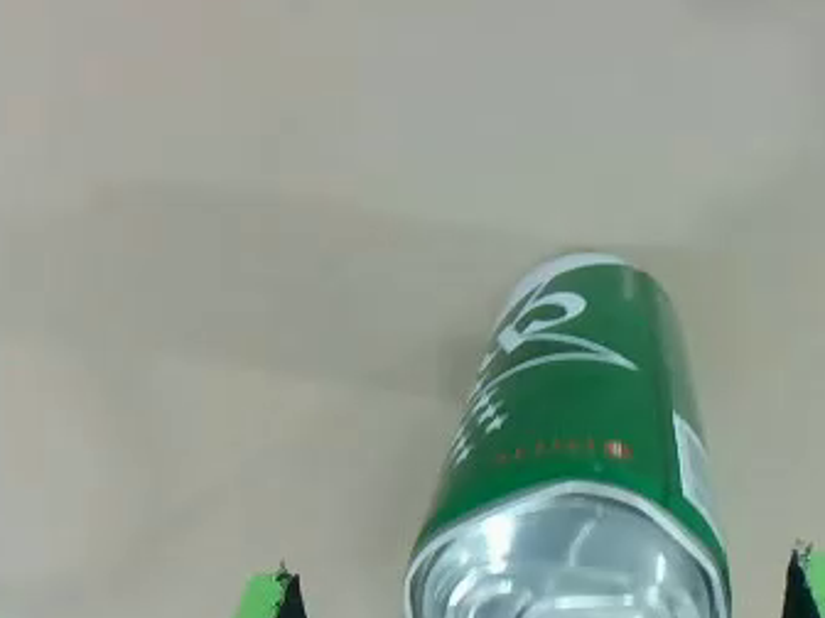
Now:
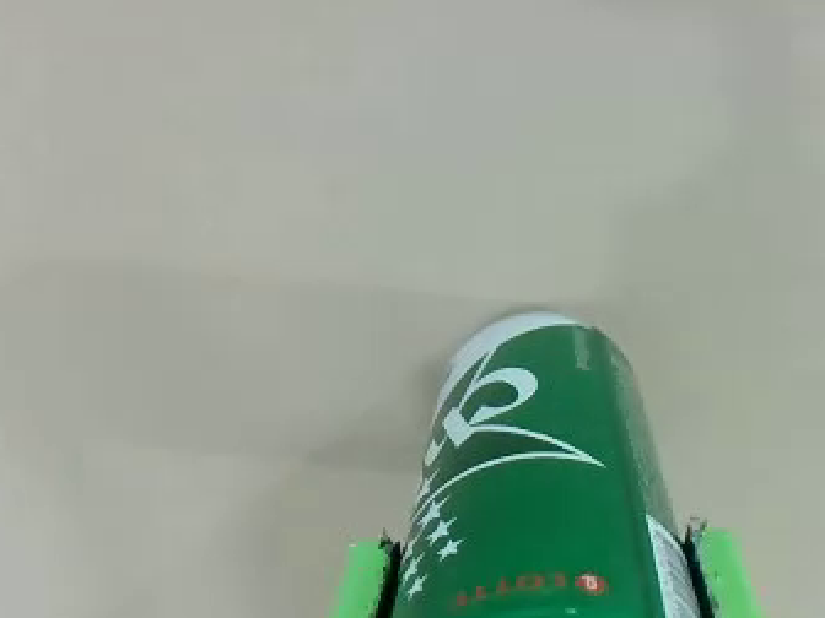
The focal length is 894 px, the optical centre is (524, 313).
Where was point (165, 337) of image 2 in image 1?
[247, 264]
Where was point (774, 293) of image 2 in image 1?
[814, 255]
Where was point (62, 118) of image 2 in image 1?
[166, 58]
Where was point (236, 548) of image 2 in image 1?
[296, 470]
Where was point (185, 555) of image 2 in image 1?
[246, 475]
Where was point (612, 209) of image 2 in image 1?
[669, 168]
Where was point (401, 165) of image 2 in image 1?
[478, 116]
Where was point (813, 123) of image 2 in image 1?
out of view
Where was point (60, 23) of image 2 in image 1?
out of view
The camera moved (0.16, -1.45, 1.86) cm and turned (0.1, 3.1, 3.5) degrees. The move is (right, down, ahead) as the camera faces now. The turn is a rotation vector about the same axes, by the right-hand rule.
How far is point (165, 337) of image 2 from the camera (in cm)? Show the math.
Match in image 1: (247, 264)
Lens distortion: too large to triangulate
Depth ~ 22.3 cm
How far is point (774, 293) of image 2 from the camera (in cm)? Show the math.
Match in image 1: (814, 255)
Lens distortion: too large to triangulate
Depth ~ 21.7 cm
